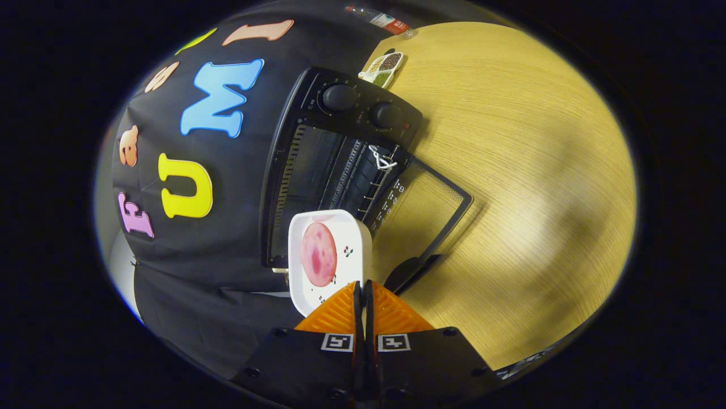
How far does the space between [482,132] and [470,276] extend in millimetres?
193

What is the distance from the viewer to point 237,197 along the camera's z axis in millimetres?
613

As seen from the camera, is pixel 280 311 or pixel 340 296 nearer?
pixel 340 296

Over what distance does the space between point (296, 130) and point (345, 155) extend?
0.194 m

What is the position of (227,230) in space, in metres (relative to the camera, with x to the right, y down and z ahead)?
(-0.624, 0.097, 0.653)

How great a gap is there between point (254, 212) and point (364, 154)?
23.27 inches

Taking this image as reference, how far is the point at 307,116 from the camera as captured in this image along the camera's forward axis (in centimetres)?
16.9

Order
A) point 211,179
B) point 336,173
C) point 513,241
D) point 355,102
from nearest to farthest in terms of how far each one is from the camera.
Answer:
point 513,241 → point 355,102 → point 336,173 → point 211,179

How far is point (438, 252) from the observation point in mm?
217

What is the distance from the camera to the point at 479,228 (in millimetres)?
176

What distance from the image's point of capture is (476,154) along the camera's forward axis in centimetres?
18.1

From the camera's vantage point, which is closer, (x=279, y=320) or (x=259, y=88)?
(x=259, y=88)

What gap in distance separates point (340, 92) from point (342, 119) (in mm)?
39

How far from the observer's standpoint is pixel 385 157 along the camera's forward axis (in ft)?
0.756

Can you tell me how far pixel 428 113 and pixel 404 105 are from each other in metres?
0.062

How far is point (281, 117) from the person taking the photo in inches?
6.53

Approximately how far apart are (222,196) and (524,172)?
0.870m

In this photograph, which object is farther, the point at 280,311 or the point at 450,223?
the point at 280,311

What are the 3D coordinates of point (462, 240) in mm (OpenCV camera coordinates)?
(108, 38, 192)

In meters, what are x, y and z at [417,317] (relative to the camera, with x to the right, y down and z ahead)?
(0.028, 0.069, 0.088)

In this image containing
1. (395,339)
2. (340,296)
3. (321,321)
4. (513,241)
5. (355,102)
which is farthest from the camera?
(355,102)

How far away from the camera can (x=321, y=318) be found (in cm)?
8.7

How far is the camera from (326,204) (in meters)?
0.451
